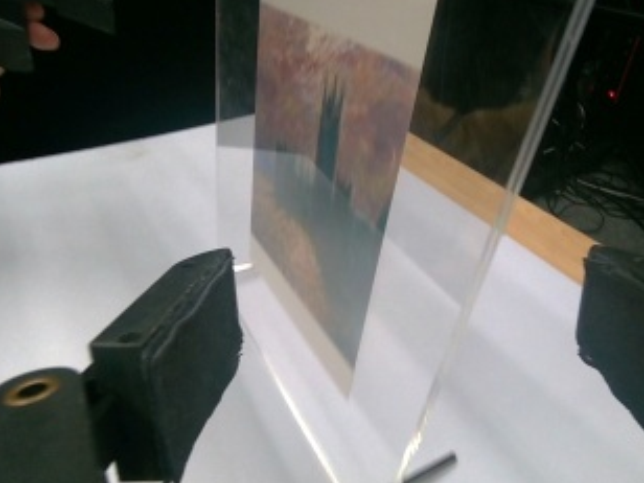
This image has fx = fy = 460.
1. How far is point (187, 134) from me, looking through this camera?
62.5 cm
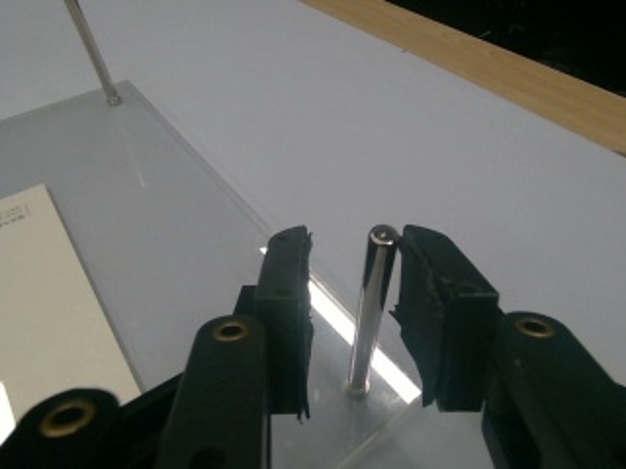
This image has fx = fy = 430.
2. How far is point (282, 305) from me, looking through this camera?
7.2 cm
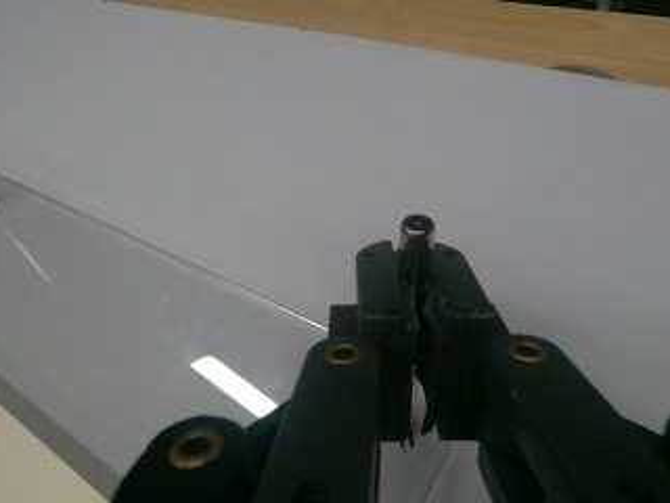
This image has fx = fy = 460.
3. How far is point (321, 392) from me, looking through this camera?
6.2 cm
